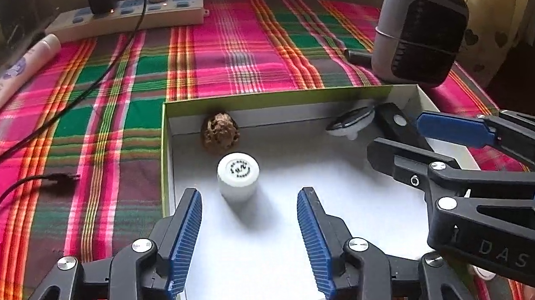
Query: Before I pick it up, is the white bottle at column 238, row 181 wider than 0.6 inches?
Result: Yep.
Query: How wide is the brown nut at column 220, row 131 from the gripper's point of view? A rough figure will do. Say it as you would aloud.
Result: One inch.
Query: Which is closer to where the photo was taken from, the bench at column 231, row 50 or the green-rimmed box at column 166, row 153?
Result: The green-rimmed box.
Query: Give me the range from the camera to the white bottle at column 238, row 181. A rough figure will do. Say it as you would aloud.
Result: Six inches.
